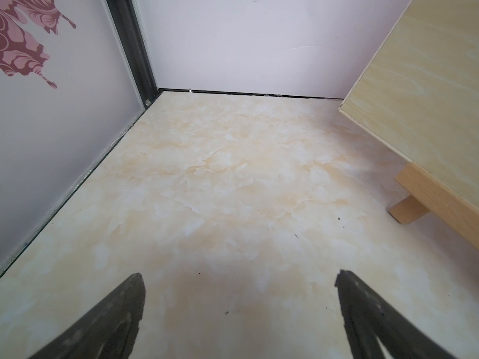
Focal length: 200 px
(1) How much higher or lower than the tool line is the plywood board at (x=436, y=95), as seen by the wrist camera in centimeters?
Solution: up: 6.5
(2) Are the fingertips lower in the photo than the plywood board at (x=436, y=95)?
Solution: yes
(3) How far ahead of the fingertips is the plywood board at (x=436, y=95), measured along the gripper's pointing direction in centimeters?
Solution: 12.4
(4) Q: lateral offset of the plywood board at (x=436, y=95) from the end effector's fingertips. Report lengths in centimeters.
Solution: right: 17.5
